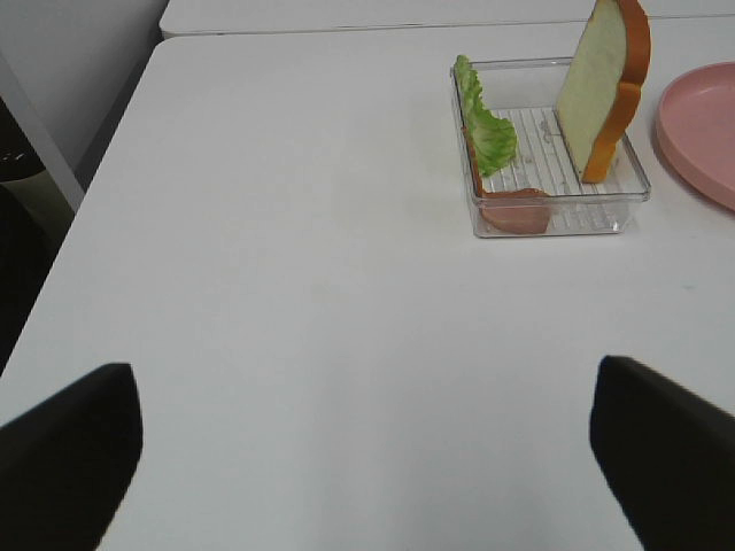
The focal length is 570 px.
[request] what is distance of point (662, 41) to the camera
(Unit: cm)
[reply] 64.8 cm
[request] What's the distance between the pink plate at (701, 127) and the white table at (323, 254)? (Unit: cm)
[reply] 37.7 cm
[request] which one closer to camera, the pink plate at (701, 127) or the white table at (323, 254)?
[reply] The white table
